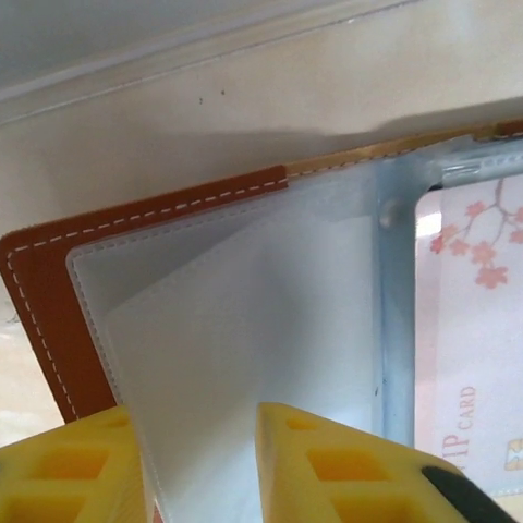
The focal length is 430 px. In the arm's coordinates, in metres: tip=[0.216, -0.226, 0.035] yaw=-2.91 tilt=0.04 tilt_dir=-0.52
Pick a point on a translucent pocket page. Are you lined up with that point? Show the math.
Translucent pocket page: pixel (223, 316)
Going straight down, the gripper lands at: (208, 421)
Offset right in the picture ≈ 0.002 m
Offset up in the picture ≈ 0.026 m
Picture right, in the arm's axes = (cos(yaw), sin(yaw)) = (cos(-2.91), sin(-2.91)) = (-0.973, -0.230)
Picture up, in the arm's axes = (-sin(yaw), cos(yaw)) = (0.230, -0.973)
Move = offset right × picture right + offset up × picture up = 0.002 × (-0.973, -0.230) + 0.026 × (0.230, -0.973) = (0.004, -0.026) m
Target = tip + move = (0.216, -0.226) + (0.004, -0.026) = (0.220, -0.252) m
Distance to move = √(0.004² + (-0.026)²) = 0.026 m
Lined up (within 0.02 m)? 0.026 ≥ 0.02, so no
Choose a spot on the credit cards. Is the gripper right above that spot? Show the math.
Credit cards: pixel (490, 327)
Going straight down, the gripper lands at: (208, 421)
Offset right in the picture ≈ 0.060 m
Offset up in the picture ≈ 0.021 m
Picture right, in the arm's axes = (cos(yaw), sin(yaw)) = (cos(-2.91), sin(-2.91)) = (-0.973, -0.230)
Picture up, in the arm's axes = (-sin(yaw), cos(yaw)) = (0.230, -0.973)
Move = offset right × picture right + offset up × picture up = 0.060 × (-0.973, -0.230) + 0.021 × (0.230, -0.973) = (-0.054, -0.034) m
Target = tip + move = (0.216, -0.226) + (-0.054, -0.034) = (0.162, -0.260) m
Distance to move = √((-0.054)² + (-0.034)²) = 0.064 m
Lined up (within 0.02 m)? 0.064 ≥ 0.02, so no
